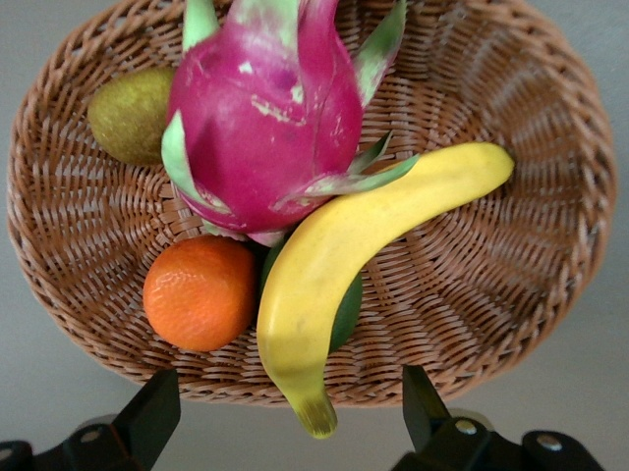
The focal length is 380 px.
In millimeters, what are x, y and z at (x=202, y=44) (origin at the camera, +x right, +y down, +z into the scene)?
(-48, -81, 159)

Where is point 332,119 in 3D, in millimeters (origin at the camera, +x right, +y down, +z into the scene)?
(7, -52, 167)

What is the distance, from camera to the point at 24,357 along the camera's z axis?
341mm

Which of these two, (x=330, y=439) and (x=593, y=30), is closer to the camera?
(x=593, y=30)

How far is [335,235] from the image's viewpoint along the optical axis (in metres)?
0.182

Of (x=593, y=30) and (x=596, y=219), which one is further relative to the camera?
(x=593, y=30)

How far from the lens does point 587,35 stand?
0.230 metres

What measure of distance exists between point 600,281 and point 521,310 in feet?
0.295

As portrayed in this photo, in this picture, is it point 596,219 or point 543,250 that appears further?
point 543,250

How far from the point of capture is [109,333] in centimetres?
25.3

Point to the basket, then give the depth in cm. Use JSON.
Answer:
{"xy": [550, 196], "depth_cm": 20.5}

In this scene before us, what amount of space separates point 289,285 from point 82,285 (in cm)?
16.5

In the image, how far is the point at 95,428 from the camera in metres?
0.106

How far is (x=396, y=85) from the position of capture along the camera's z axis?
0.786 ft

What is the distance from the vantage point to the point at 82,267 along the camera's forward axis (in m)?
0.259

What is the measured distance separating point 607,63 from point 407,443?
295 mm

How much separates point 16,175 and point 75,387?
0.210 m

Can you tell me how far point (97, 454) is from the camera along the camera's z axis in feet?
0.311
